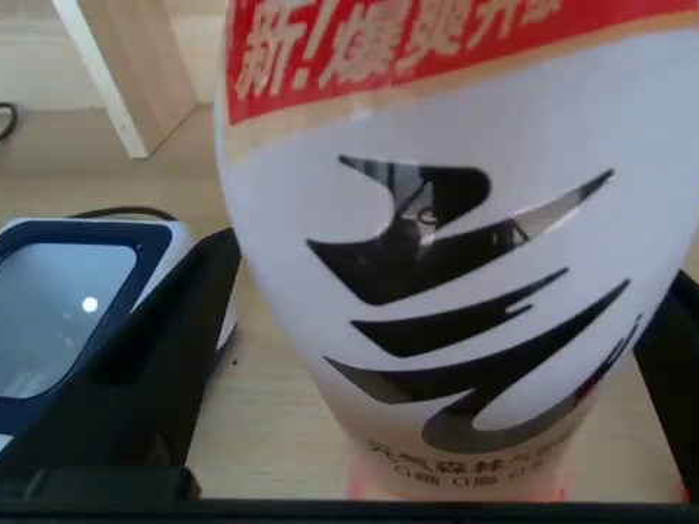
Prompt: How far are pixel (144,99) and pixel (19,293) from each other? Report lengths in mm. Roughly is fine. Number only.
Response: 234

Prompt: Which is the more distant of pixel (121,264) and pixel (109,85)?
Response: pixel (109,85)

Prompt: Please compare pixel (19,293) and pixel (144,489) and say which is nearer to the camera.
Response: pixel (144,489)

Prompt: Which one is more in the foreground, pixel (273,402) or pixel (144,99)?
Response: pixel (273,402)

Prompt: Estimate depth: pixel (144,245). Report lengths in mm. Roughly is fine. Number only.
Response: 201

